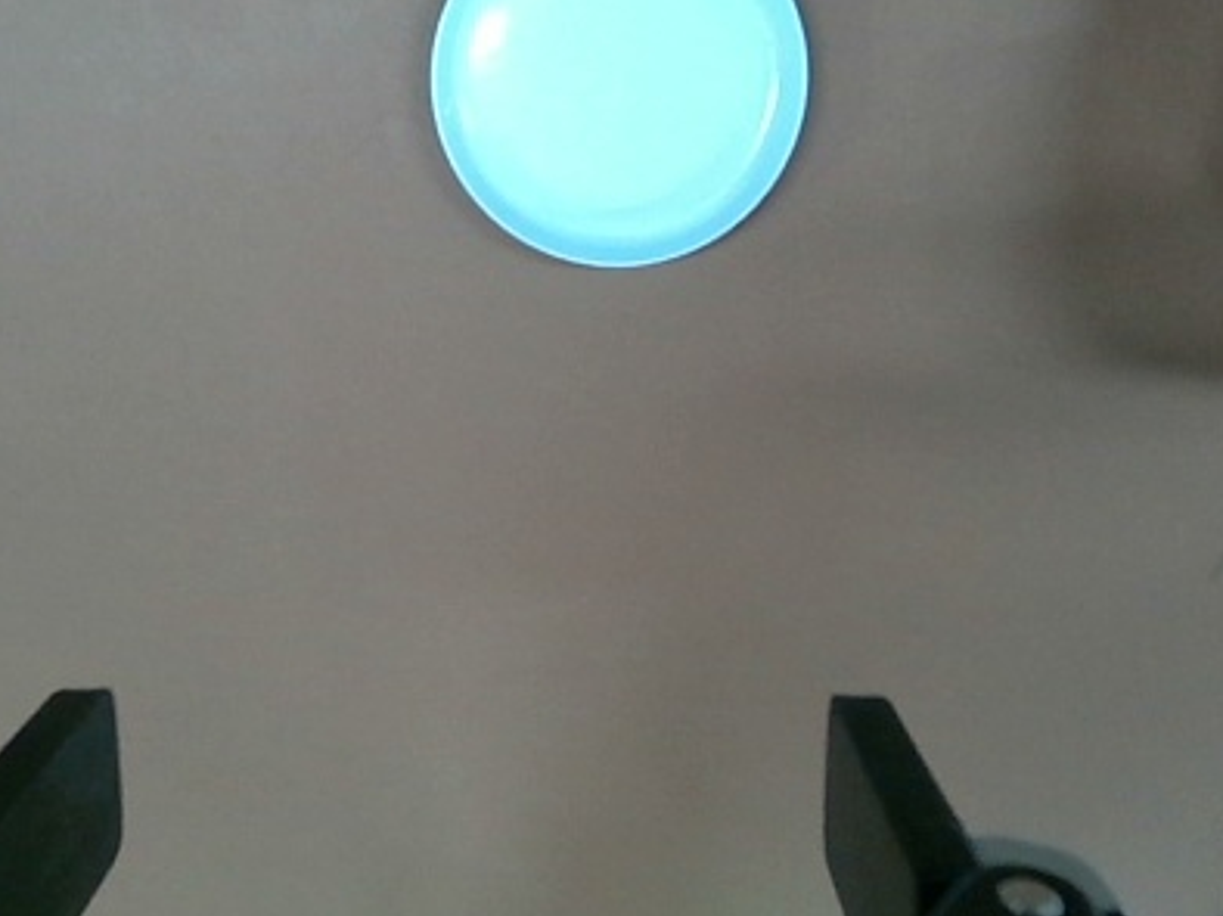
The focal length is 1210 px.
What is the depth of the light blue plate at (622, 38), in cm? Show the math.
Actual span: about 18.5 cm
Opposite edges: (433, 76), (805, 76)
Span in pixels = 805 - 433 = 372 px
Distance from the camera = focal length * actual span / span in pixels = 1210 * 18.5 / 372 = 60.2 cm
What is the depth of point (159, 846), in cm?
70.5
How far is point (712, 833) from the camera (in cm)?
68.5
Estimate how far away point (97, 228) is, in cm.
64.2
